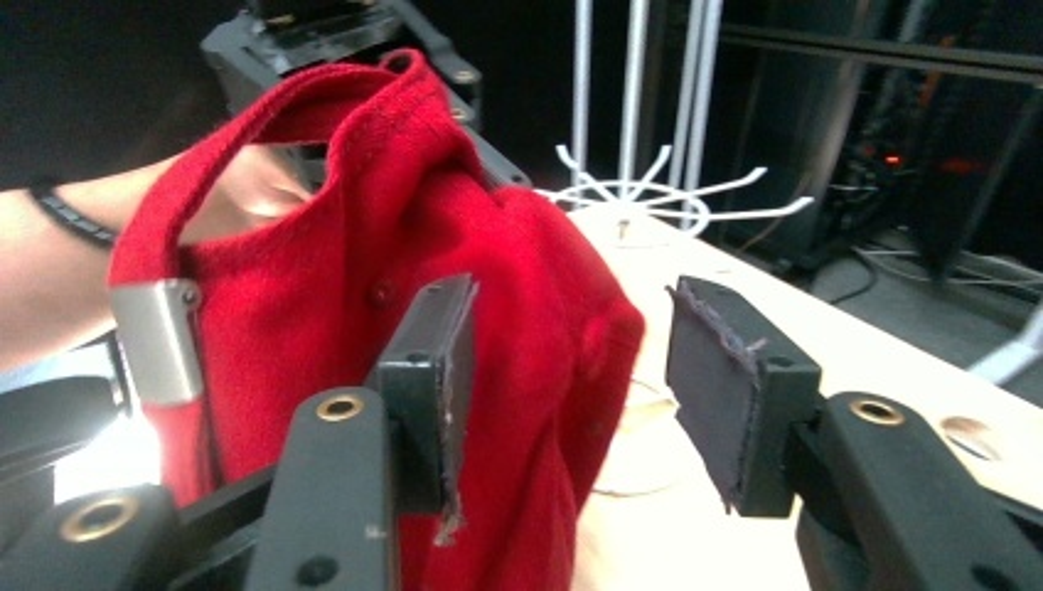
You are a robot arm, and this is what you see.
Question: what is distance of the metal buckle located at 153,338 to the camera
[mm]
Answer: It's 119 mm away.

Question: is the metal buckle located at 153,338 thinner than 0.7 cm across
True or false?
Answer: False

